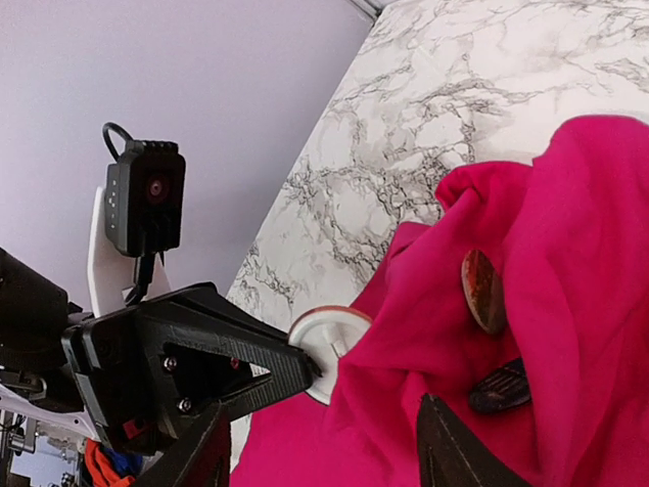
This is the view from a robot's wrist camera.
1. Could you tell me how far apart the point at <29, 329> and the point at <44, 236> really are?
0.427 metres
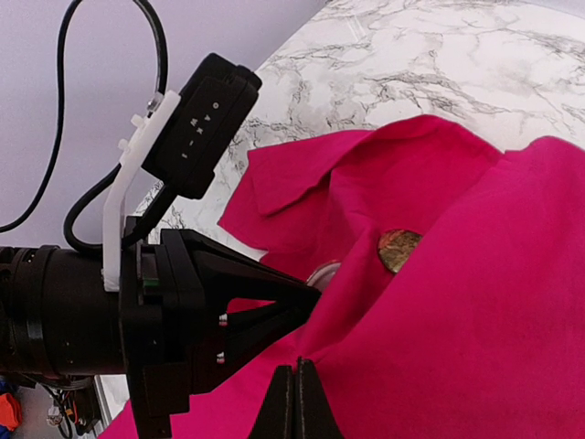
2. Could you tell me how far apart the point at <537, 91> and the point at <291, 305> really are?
0.267 metres
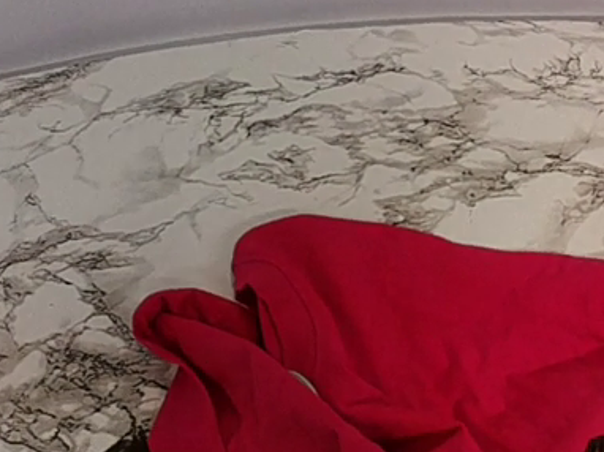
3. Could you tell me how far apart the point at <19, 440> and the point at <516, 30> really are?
0.579 metres
